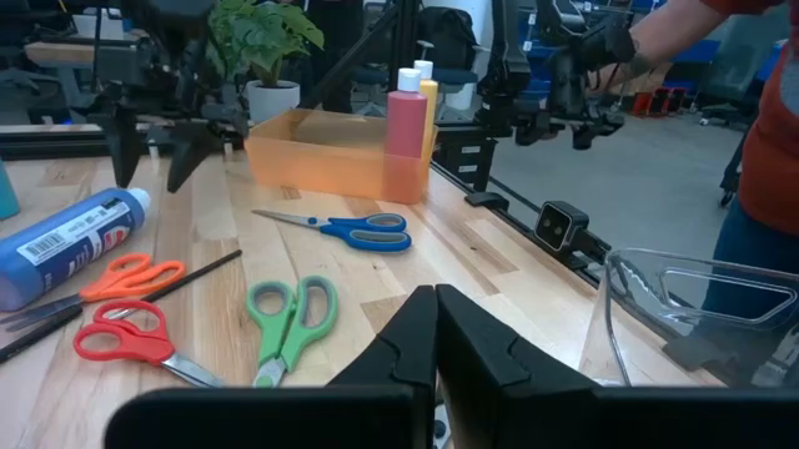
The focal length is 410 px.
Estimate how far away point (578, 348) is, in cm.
33.2
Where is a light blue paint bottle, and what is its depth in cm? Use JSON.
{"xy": [45, 253], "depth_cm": 31.4}
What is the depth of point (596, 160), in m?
3.457
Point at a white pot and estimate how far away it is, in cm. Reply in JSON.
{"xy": [272, 100], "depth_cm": 73.2}
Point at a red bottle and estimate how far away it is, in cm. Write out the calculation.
Position in the image: (406, 100)
Opposite edges: (405, 154), (408, 68)
Apparent span = √((408 − 405)² + (154 − 68)²) = 86 px
Real span ≈ 10.3 cm
Depth = focal length × real span / apparent span = 410 × 10.3 / 86 = 49.1 cm
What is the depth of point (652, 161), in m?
3.550
